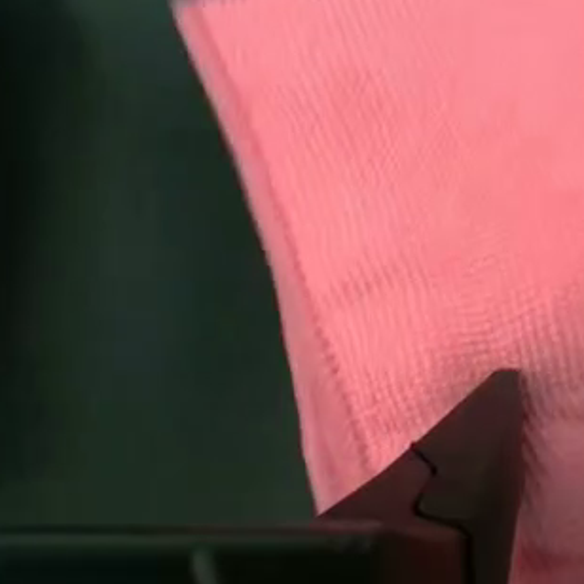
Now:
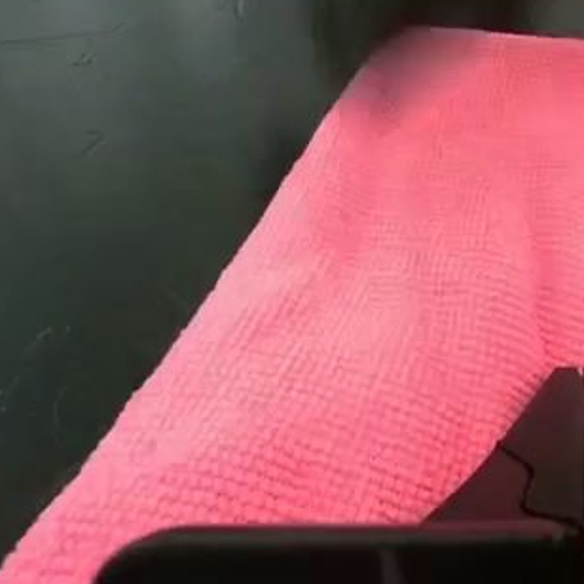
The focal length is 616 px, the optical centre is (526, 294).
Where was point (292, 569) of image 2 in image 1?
on the gripper
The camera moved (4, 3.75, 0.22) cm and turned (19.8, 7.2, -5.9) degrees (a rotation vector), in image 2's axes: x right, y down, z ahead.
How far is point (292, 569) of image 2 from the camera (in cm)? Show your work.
In image 1: it moves with the camera, so can't triangulate
Estimated depth ~ 3.5 cm
